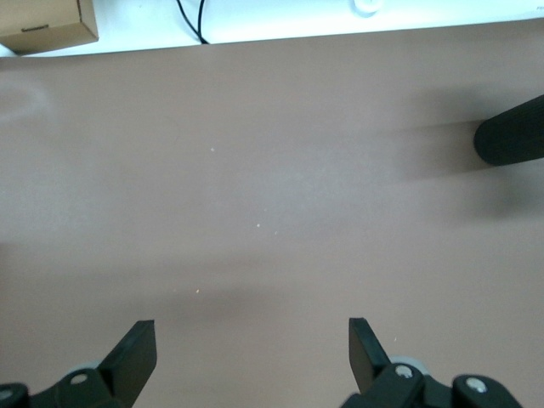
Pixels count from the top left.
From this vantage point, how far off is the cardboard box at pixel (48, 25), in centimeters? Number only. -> 60.0
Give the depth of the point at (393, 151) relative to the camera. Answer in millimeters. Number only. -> 643
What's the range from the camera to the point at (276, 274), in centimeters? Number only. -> 63.8
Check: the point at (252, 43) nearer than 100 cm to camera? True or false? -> True
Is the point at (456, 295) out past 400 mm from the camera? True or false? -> True
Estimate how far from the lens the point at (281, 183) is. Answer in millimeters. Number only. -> 643
